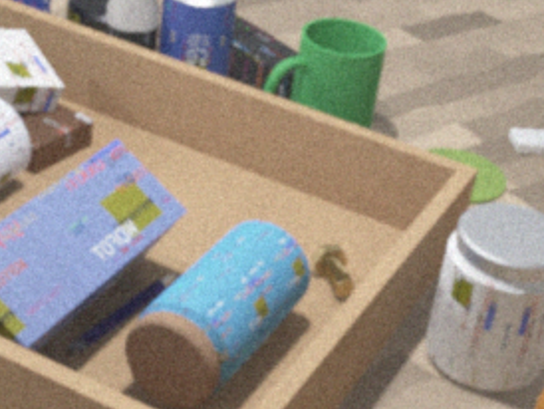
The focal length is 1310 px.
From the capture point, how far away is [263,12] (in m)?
1.41

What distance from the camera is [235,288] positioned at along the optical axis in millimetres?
869

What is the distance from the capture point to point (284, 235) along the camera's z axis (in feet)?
3.05

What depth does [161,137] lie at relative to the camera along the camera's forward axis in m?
1.16

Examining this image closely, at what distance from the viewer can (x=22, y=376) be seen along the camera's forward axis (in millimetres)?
779

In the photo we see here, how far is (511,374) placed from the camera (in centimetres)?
91.3

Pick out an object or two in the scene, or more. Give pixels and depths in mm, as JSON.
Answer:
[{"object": "pen", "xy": [118, 316], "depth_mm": 925}, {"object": "box", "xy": [58, 251], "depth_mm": 869}, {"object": "jar", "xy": [217, 314], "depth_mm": 846}]

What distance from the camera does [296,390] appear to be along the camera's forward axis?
30.99 inches

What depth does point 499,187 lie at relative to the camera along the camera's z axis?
3.797 feet
